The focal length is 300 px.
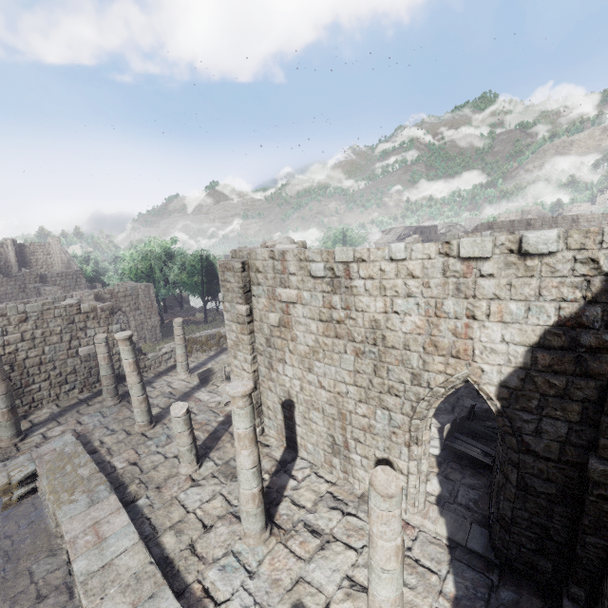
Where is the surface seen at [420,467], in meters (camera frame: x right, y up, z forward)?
(2.86, -4.03, 7.47)

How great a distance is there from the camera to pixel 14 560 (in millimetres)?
7402

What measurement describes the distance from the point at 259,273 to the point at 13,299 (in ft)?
141

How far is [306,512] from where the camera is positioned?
8102mm

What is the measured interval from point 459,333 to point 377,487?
3.40 m

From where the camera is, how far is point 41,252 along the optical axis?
45.3 m

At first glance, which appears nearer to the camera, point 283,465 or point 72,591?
point 72,591

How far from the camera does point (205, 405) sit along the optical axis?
13758 millimetres

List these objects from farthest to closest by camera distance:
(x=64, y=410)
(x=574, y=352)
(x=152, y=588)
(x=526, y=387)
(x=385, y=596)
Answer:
(x=64, y=410), (x=152, y=588), (x=526, y=387), (x=574, y=352), (x=385, y=596)

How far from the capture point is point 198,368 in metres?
18.2

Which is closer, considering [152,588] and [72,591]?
[152,588]

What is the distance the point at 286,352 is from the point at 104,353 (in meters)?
9.37

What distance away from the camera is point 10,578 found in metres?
7.00

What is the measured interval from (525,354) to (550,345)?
409 mm

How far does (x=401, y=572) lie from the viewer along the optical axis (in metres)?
4.70

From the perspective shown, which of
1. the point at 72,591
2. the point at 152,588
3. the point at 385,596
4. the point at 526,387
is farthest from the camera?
the point at 72,591

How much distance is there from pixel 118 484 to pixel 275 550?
17.8 ft

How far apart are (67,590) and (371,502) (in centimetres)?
736

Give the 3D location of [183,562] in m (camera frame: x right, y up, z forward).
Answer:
(-2.73, -5.87, 6.89)

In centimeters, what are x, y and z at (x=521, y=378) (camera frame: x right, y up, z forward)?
(402, -138, 562)

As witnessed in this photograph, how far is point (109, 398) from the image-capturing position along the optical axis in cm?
1406

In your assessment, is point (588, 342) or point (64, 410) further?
point (64, 410)

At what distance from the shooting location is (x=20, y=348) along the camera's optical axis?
1362 cm
